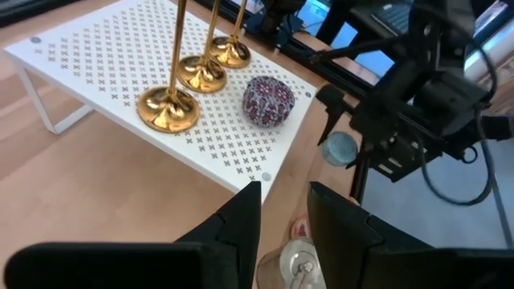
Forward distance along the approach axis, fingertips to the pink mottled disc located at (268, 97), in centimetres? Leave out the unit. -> 21.2
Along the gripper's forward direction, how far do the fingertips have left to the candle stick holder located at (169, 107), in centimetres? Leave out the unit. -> 18.4
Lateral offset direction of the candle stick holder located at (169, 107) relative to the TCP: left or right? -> left
